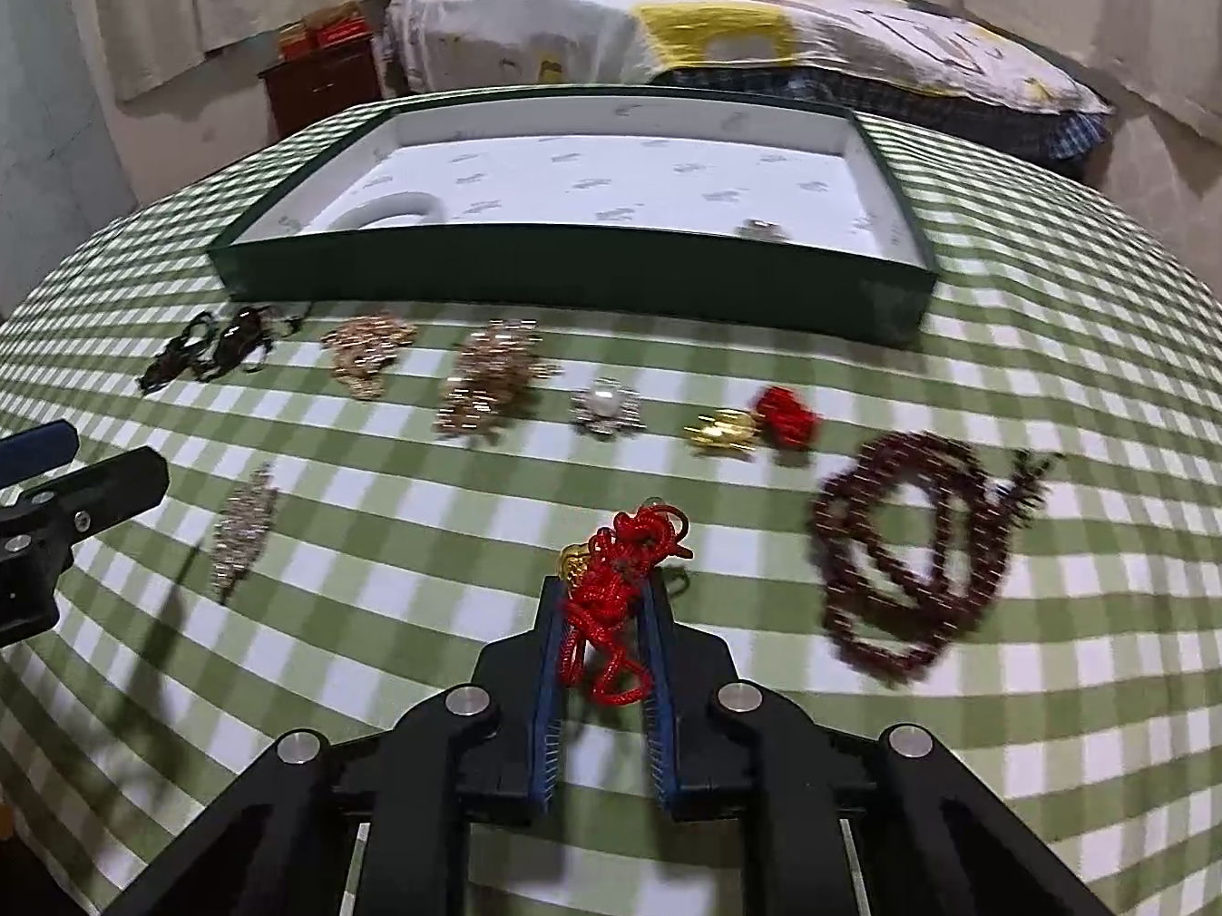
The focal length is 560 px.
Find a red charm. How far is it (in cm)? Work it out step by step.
Position in the image: (780, 410)
Endpoints: (760, 396), (811, 443)
Apparent size = √((811 - 760)² + (443 - 396)²) = 69 px
Actual size ≈ 2.0 cm
Depth = focal length · actual size / apparent size = 560 · 2.0 / 69 = 16.2 cm
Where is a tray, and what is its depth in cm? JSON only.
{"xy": [650, 201], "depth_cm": 26.3}
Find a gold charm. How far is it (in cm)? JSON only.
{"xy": [241, 529], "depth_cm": 15.1}
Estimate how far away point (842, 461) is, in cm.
15.7
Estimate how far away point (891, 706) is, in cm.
11.0
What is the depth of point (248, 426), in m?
0.181
